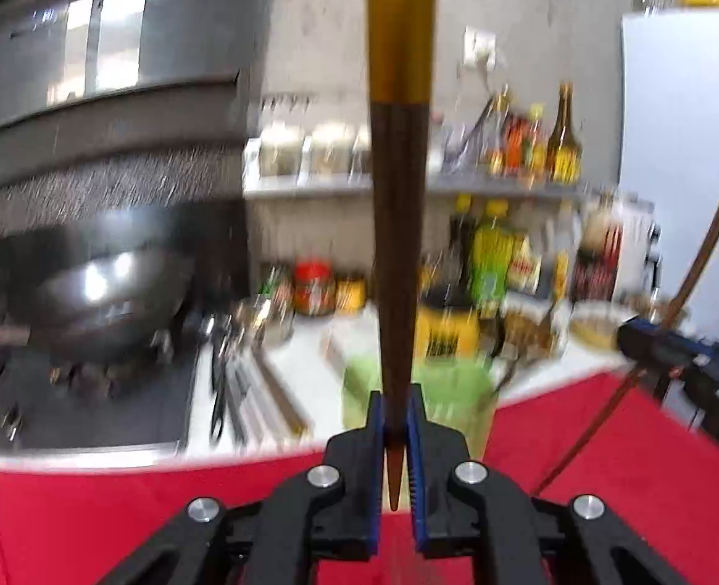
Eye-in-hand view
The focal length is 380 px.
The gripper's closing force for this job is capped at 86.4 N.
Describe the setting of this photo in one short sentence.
It is a kitchen with a stove and a counter crowded with bottles and jars.
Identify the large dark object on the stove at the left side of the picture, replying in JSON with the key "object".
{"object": "wok"}
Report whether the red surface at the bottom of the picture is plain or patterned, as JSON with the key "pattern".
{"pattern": "plain"}
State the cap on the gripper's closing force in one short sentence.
The gripper's closing force is capped at 86.4 N.
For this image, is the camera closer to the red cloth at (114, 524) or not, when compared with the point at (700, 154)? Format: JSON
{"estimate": true}
